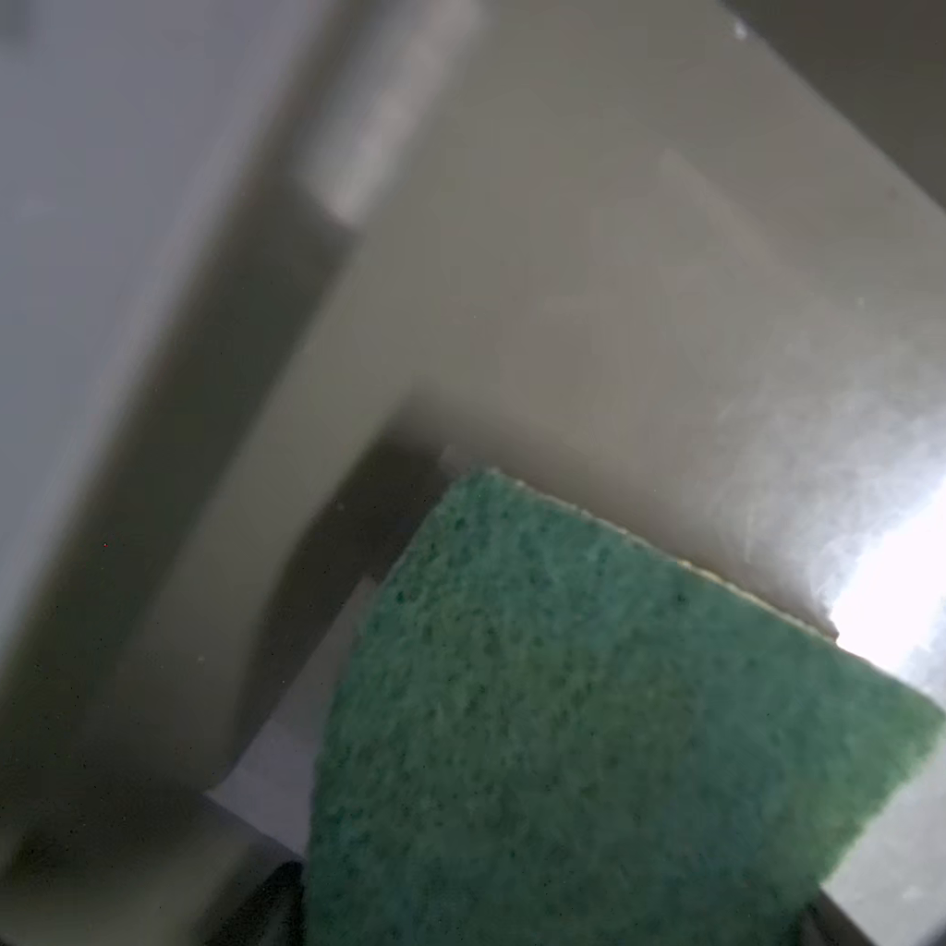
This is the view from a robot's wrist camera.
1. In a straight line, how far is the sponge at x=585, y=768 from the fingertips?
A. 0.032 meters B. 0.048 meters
A
